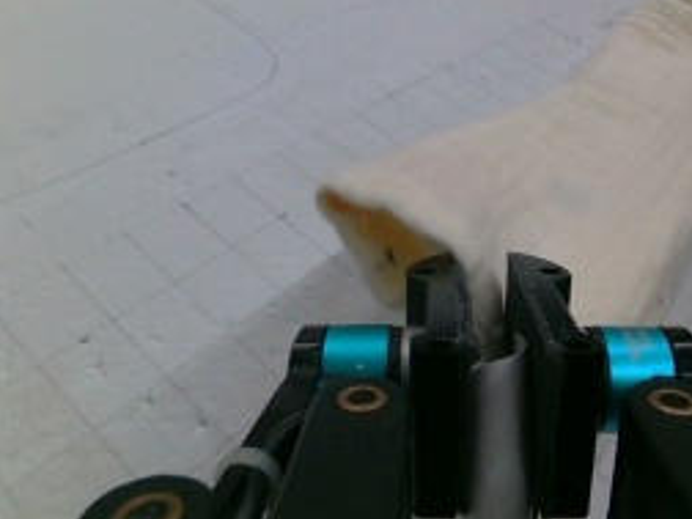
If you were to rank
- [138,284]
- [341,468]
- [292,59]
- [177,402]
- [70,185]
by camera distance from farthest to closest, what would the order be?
[292,59]
[70,185]
[138,284]
[177,402]
[341,468]

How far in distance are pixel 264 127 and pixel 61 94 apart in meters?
0.072

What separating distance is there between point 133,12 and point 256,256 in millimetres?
145

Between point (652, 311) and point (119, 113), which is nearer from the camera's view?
point (652, 311)

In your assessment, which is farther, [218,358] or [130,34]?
[130,34]

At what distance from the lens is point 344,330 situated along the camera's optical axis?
0.288ft

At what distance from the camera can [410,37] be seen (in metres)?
0.279

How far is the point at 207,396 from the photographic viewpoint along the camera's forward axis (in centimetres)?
15.5

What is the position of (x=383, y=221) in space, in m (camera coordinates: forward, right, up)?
(0.155, 0.010, 0.010)

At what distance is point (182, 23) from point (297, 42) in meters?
0.049

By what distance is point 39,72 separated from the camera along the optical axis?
0.234 metres

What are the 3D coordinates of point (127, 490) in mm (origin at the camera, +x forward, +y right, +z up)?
(62, -22, -23)

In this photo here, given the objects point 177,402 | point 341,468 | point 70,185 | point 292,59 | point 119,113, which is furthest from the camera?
point 292,59

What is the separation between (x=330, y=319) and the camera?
0.173 metres

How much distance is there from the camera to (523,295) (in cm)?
9.3

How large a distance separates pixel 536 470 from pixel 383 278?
9.3cm

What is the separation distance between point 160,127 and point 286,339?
0.099 metres

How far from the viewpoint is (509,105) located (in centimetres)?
25.1

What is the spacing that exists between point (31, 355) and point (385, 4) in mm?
226

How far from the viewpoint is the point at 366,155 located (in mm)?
221

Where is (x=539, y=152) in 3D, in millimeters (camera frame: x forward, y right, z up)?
(211, 71, 39)

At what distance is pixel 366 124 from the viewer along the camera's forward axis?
0.233 metres

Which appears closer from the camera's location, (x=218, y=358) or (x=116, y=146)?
(x=218, y=358)
